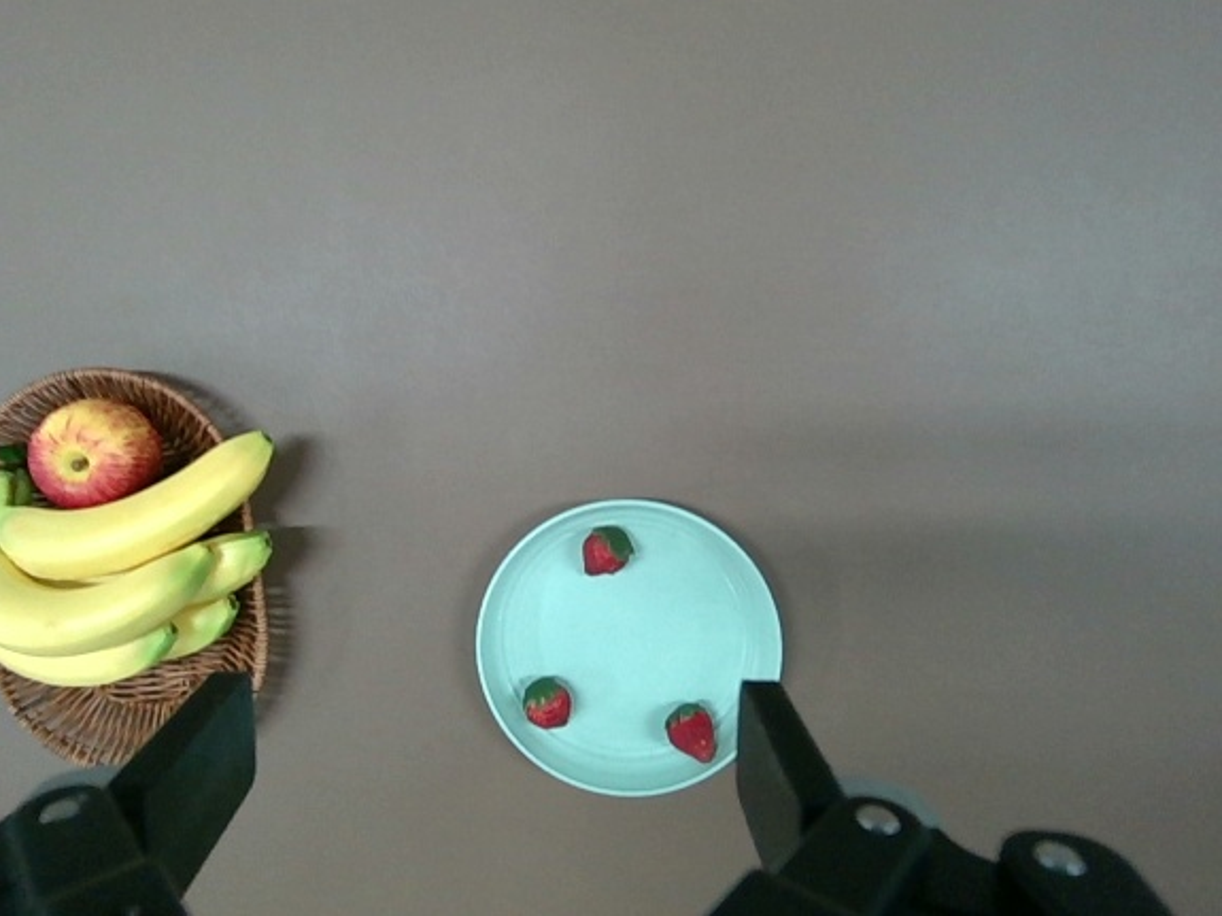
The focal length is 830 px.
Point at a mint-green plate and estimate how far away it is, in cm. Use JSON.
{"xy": [653, 638], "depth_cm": 55.6}
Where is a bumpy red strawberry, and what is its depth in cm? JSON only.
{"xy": [549, 702], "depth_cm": 54.6}
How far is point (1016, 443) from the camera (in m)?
0.53
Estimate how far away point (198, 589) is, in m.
0.50
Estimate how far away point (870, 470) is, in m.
0.54
